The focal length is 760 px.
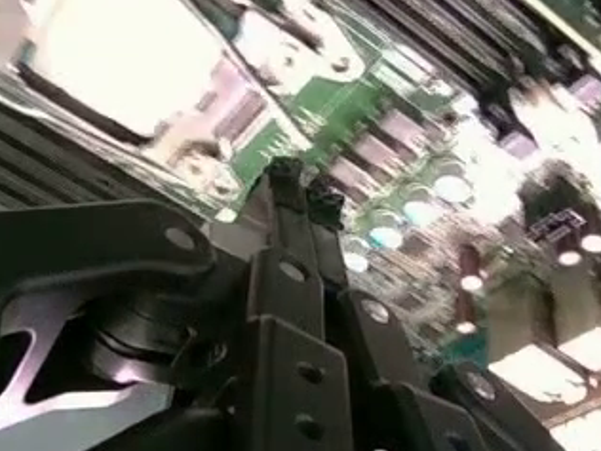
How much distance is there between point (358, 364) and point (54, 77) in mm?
129

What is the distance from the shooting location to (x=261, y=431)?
0.251 ft

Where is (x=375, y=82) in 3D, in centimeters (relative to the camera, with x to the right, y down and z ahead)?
(1.9, -3.6, 19.7)

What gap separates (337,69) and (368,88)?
10 mm

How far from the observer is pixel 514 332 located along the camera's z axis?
0.750ft

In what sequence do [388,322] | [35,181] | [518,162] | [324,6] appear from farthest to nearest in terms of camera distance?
[35,181] → [518,162] → [324,6] → [388,322]

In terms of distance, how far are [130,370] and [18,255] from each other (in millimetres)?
26

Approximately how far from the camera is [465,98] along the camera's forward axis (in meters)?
0.198

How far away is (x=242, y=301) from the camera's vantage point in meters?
0.111

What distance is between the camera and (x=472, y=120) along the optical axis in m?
0.203

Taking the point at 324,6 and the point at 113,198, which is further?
the point at 113,198

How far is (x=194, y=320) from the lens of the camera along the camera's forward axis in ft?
0.360

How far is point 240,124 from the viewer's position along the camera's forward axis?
0.206 m

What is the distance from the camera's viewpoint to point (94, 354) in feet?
0.347

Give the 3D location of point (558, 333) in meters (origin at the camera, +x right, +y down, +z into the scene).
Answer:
(0.074, 0.031, 0.224)

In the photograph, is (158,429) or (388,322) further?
(388,322)

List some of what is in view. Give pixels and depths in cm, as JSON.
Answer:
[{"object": "cpu", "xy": [120, 40], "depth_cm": 18.6}]
